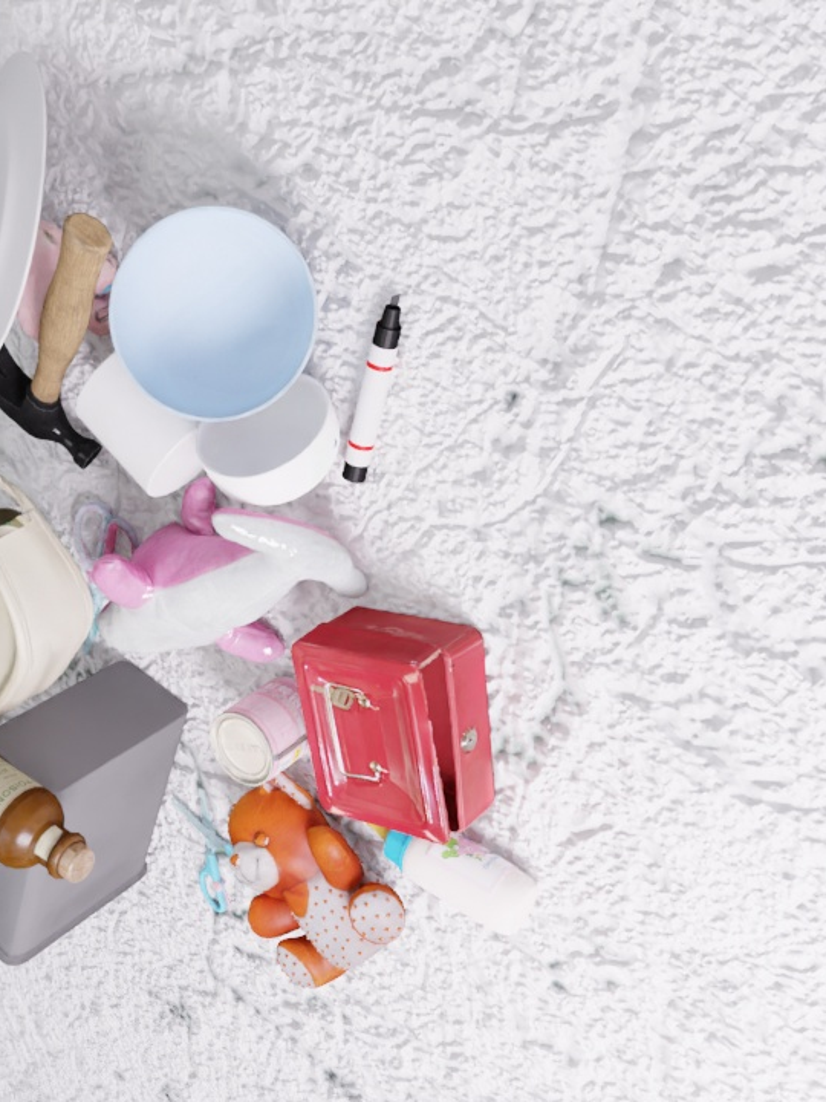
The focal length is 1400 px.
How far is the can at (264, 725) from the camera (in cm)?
114.9
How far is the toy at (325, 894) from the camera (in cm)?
117.4
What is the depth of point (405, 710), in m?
1.01
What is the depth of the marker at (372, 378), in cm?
99.7
